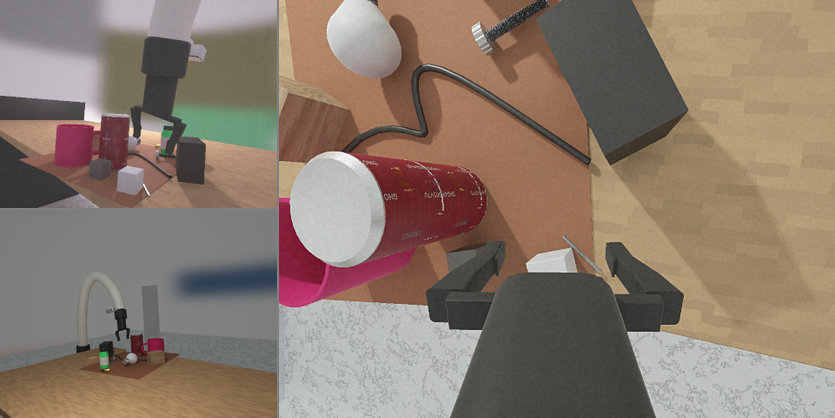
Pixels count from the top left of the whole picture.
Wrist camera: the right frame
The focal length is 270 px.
range delta the bolt at 505,26 minus the can at 381,205: 0.083 metres
the bulb at 363,39 camera distance: 0.222 metres
deeper object, the block at 613,73 vs the spot at pixel 700,328: The spot at pixel 700,328
camera depth of the spot at pixel 764,168: 0.204 metres
the spot at pixel 345,394 depth estimate: 1.349 metres
depth order the spot at pixel 474,162 vs the spot at pixel 763,103 - farther: The spot at pixel 474,162
